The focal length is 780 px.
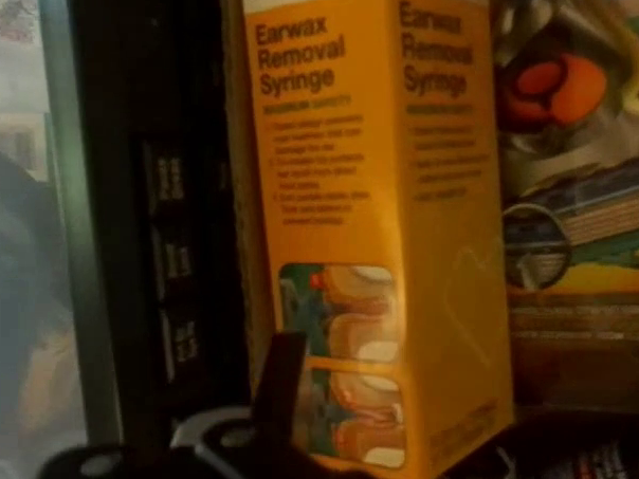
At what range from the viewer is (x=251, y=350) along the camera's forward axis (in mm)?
191

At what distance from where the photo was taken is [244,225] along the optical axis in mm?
190

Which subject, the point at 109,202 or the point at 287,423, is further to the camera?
the point at 109,202

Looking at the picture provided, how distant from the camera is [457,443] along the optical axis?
18.3 cm

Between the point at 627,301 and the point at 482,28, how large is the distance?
0.075 metres

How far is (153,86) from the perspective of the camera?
18.2 centimetres

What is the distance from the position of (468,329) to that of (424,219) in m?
0.032

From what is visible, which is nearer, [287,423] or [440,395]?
[287,423]

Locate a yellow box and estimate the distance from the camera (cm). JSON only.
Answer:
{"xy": [375, 135], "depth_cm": 17.1}

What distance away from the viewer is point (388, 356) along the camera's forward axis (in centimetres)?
17.4

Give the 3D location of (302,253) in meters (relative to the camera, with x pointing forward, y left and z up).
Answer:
(0.186, 0.004, -0.003)

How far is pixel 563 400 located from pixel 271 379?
0.308ft

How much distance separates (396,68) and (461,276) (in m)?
0.052

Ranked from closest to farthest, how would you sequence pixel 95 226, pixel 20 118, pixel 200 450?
pixel 200 450 < pixel 95 226 < pixel 20 118

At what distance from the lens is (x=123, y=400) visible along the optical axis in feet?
0.575

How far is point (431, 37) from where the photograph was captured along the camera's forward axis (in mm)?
174

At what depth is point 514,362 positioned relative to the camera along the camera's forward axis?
0.655 ft

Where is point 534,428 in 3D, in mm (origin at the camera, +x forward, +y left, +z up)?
(204, -58, -51)
